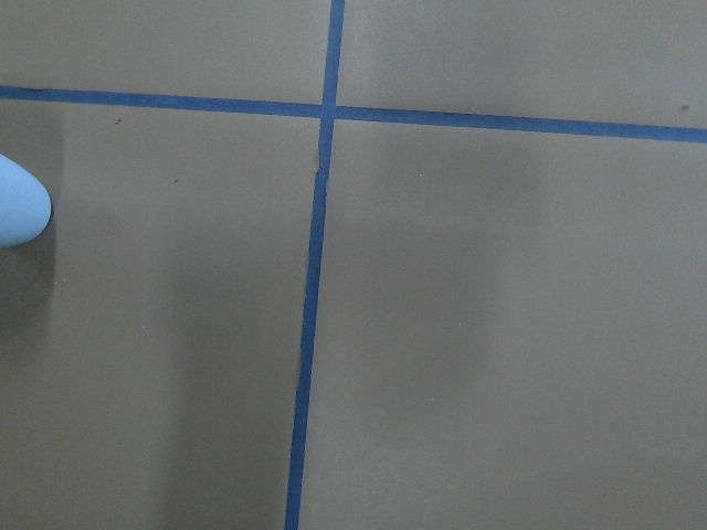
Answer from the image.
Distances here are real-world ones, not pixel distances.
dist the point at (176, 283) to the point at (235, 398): 10 cm
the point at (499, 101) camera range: 38 cm
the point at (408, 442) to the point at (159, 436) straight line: 18 cm
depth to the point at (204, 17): 39 cm
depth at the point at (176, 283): 38 cm
